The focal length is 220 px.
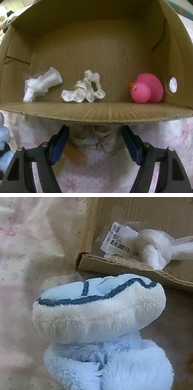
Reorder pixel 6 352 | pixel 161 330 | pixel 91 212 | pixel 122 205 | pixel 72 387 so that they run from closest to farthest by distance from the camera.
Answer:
pixel 72 387, pixel 91 212, pixel 6 352, pixel 161 330, pixel 122 205

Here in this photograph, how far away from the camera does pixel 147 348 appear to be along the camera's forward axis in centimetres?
10.1

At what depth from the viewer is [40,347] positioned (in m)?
0.160

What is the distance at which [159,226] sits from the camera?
21.2 cm

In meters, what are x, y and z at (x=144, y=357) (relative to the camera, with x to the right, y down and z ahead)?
(0.022, 0.029, 0.096)

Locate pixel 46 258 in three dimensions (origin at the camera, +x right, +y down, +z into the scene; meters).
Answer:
(-0.043, -0.031, 0.184)

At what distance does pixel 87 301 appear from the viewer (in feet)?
0.299

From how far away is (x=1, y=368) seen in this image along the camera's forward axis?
0.150 meters

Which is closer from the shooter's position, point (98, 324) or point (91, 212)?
point (98, 324)

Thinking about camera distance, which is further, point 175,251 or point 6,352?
point 175,251

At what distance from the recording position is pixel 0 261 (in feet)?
0.555

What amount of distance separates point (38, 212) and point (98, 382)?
186 mm

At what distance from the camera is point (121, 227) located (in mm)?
194

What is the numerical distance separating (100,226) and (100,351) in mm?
141

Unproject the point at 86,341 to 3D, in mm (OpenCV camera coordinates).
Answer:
(-5, 21, 93)

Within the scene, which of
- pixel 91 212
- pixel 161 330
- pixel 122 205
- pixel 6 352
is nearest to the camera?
pixel 91 212

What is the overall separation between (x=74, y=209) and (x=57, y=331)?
164 mm

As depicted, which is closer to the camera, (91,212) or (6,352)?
(91,212)

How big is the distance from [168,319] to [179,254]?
0.063m

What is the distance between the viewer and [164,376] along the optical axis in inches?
3.57

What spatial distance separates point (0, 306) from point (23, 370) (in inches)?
2.13

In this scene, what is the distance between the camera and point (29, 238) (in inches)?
7.53

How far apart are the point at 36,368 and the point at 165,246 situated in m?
0.145
